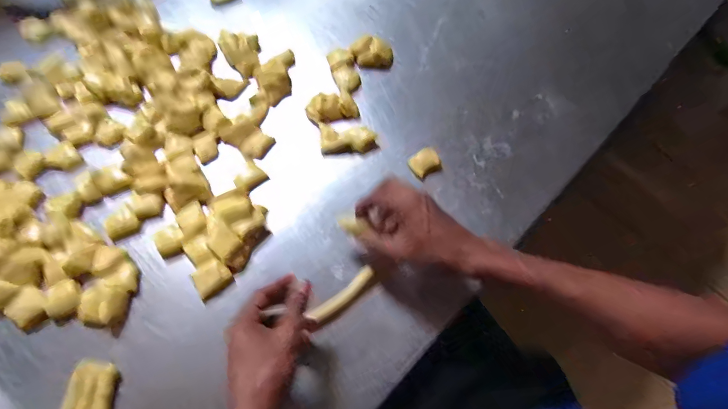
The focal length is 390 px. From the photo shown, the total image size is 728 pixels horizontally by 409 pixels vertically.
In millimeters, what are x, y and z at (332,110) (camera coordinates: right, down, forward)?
(-48, -142, 595)

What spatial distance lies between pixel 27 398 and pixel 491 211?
0.60 meters

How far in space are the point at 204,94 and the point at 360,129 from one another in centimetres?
23.9

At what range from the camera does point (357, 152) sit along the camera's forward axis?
58.1cm

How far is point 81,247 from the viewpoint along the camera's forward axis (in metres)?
0.49

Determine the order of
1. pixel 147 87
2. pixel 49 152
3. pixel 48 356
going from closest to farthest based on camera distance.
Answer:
pixel 48 356, pixel 49 152, pixel 147 87

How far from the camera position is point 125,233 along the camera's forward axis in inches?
20.28

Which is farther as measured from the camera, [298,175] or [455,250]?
[298,175]

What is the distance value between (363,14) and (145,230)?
1.686ft

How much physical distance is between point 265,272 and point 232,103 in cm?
28.6

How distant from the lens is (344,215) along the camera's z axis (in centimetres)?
53.1

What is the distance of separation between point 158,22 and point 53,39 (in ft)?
0.63

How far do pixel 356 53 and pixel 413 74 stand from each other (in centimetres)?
9.9

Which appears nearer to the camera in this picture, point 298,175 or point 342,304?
point 342,304

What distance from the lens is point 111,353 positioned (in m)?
0.45

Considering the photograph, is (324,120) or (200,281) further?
(324,120)

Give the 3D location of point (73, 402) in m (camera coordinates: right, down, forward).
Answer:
(-0.308, 0.210, 0.416)

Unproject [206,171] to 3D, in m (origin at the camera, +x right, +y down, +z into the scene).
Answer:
(-0.223, -0.047, 0.558)

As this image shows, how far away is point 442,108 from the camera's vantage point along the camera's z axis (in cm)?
62.3

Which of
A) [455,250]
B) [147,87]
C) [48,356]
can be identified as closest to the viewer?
[455,250]

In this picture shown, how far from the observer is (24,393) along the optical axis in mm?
435

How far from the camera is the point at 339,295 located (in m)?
0.48

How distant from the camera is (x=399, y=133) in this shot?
1.955 feet
